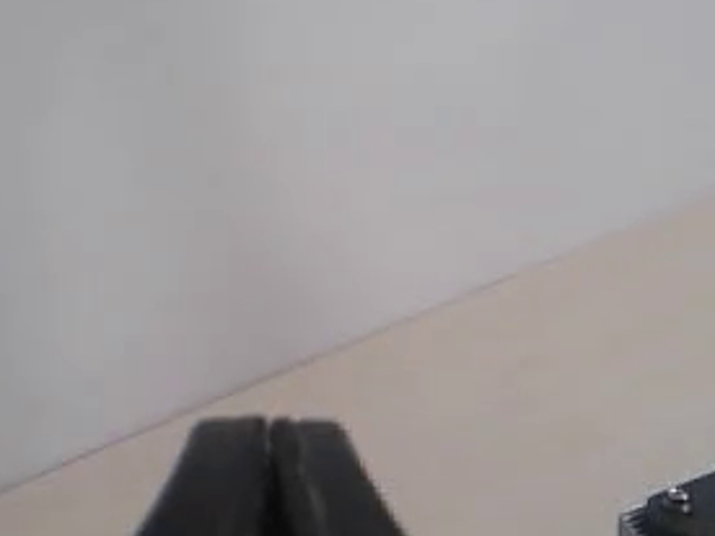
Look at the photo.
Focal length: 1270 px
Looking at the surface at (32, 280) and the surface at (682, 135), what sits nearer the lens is the surface at (32, 280).
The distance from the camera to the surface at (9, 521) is 67.5 centimeters.
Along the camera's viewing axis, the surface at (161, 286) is 69.0 centimeters out.
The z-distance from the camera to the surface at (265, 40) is 65.3 centimeters.
